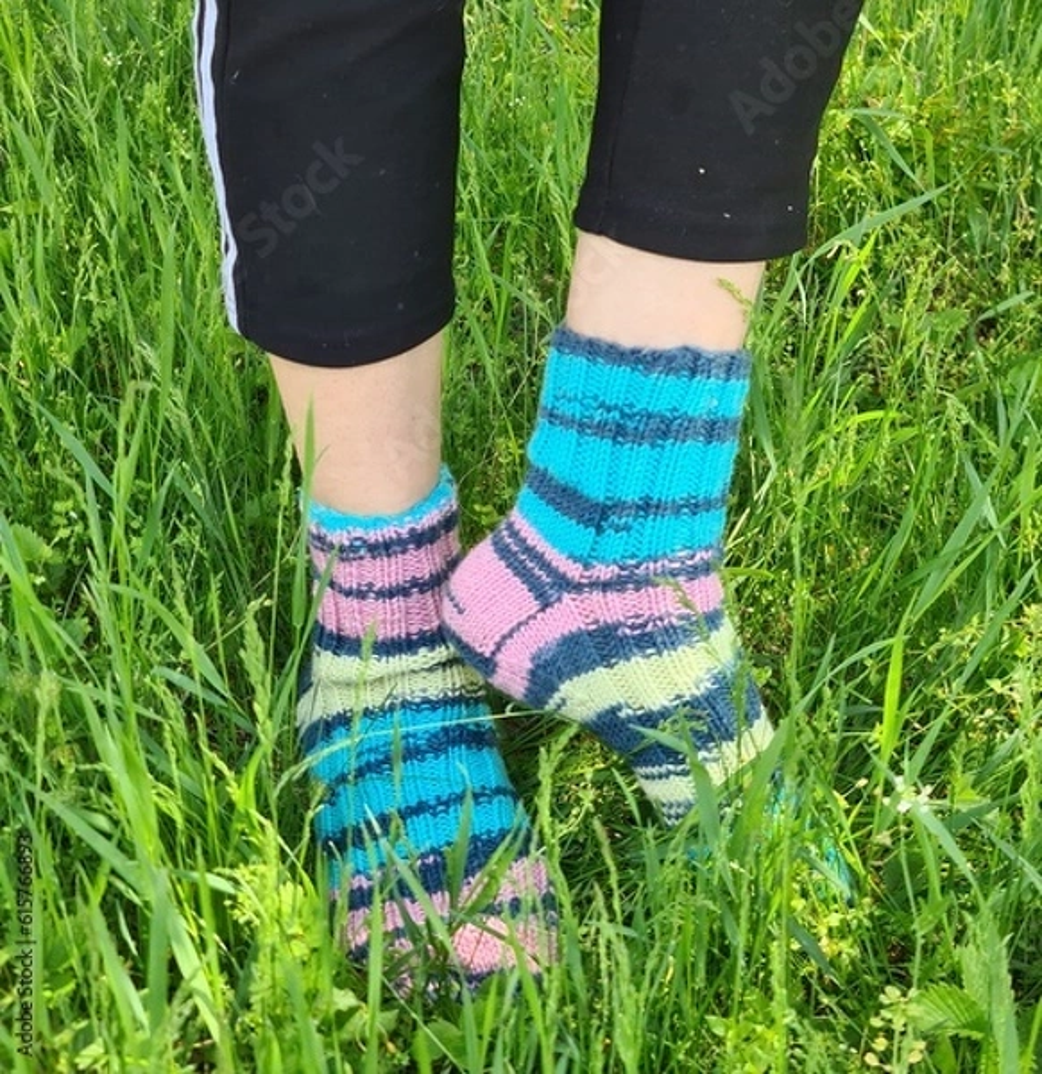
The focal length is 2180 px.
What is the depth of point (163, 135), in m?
1.421
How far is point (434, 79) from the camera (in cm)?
94.3
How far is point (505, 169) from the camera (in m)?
1.417
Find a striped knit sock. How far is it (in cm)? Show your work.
Pixel: (412, 754)
Endpoints: (358, 518), (466, 983)
Size in the image = √((466 − 358)² + (983 − 518)²) = 477 px
Actual size ≈ 23.5 cm
Distance = focal length × actual size ÷ size in the image = 2180 × 23.5 ÷ 477 = 107.4 cm
